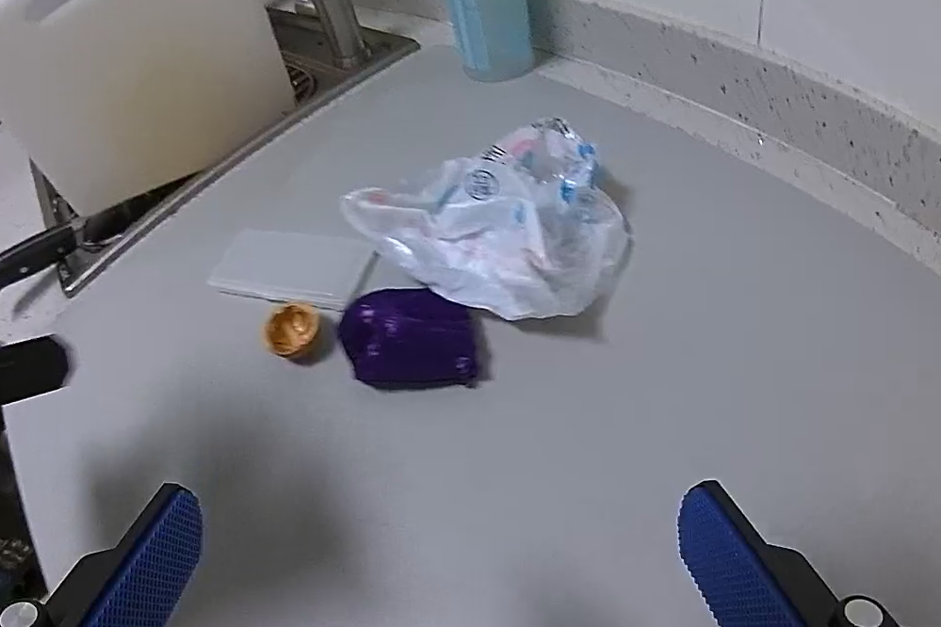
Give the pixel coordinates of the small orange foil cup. 296,331
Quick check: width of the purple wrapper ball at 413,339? 70 millimetres
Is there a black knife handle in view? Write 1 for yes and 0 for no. 1
